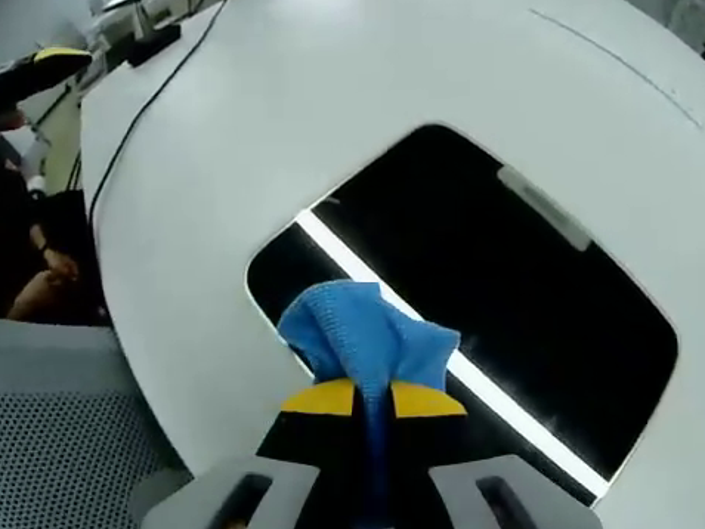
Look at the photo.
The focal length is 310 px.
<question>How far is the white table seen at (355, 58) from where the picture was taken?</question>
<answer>23.4 cm</answer>
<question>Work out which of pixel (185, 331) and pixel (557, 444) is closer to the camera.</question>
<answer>pixel (557, 444)</answer>
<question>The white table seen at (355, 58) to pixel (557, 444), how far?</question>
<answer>31.5 cm</answer>
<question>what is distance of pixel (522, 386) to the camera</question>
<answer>12.3 cm</answer>
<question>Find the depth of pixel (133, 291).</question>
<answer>16.8 cm</answer>
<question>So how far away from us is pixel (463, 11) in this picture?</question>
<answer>26.9 cm</answer>
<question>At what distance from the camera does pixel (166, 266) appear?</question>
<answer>17.2 cm</answer>
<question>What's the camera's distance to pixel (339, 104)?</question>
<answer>20.9 cm</answer>
